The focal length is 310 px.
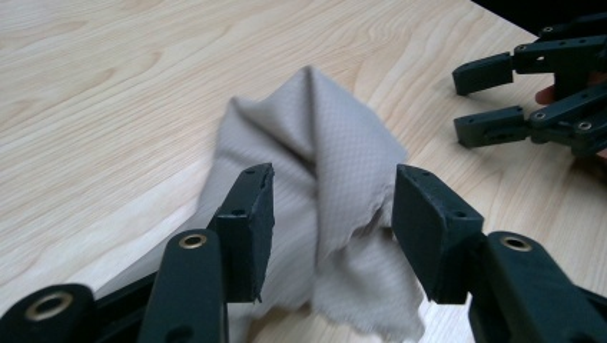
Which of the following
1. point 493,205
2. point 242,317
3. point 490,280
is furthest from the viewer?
point 493,205

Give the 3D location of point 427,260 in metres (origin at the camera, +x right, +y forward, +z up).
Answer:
(0.031, 0.079, -0.023)

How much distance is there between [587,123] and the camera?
0.17 meters

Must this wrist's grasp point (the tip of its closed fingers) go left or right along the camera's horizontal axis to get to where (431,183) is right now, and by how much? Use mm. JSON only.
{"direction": "right", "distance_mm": 27}

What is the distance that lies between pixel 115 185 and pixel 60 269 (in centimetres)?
4.5

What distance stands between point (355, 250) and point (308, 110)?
2.91 inches

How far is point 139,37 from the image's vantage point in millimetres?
227

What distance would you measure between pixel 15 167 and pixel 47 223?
3.9 cm

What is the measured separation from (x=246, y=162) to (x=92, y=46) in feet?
0.48

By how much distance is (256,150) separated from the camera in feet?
0.57

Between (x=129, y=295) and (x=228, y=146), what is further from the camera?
(x=228, y=146)

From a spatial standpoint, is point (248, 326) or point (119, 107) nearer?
point (248, 326)

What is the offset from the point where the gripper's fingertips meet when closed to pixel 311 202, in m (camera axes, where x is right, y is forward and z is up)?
(-0.006, 0.043, -0.008)

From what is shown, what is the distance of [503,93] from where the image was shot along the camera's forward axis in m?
0.27

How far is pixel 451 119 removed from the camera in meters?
0.24

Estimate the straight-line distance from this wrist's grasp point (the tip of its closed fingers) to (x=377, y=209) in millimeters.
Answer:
32

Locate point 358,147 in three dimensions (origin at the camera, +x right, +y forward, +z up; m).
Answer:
(0.025, 0.141, 0.011)

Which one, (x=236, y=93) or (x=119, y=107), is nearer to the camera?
(x=119, y=107)

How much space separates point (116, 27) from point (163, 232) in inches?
6.81

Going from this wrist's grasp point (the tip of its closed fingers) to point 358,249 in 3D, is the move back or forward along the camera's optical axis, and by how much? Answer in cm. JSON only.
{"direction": "forward", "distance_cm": 4.0}

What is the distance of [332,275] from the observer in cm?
14.9

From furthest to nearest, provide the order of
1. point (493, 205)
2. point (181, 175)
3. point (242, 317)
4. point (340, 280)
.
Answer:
point (493, 205)
point (181, 175)
point (340, 280)
point (242, 317)

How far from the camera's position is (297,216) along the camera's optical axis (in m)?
0.15

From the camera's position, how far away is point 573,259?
0.18m

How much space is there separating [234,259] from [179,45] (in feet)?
0.69

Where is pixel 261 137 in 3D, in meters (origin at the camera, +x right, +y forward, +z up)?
(-0.024, 0.177, 0.019)

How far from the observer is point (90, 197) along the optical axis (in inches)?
6.04
